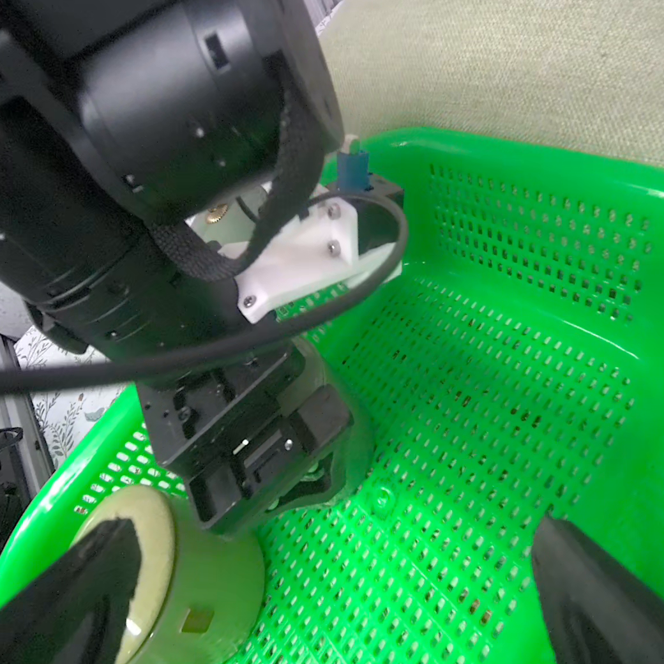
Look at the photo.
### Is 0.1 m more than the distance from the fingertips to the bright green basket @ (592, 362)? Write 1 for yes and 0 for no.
0

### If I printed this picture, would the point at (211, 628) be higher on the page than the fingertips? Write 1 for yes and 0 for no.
0

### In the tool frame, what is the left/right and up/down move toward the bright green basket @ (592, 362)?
right: 0.154 m and down: 0.058 m

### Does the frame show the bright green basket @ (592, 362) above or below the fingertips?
above

